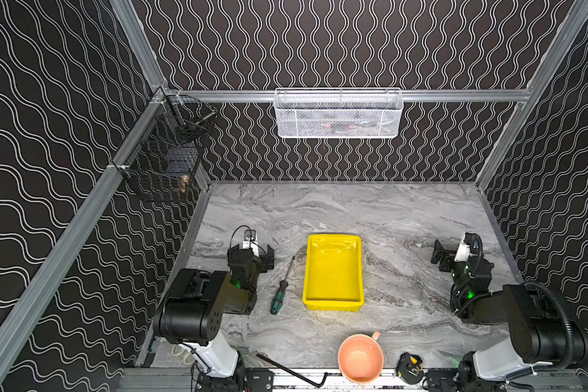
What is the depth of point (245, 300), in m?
0.705
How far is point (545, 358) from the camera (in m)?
0.460
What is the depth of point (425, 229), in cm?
108.6
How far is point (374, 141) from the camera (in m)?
1.126
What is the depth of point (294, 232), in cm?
107.5
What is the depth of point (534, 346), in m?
0.452
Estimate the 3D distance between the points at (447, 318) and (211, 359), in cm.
66.6
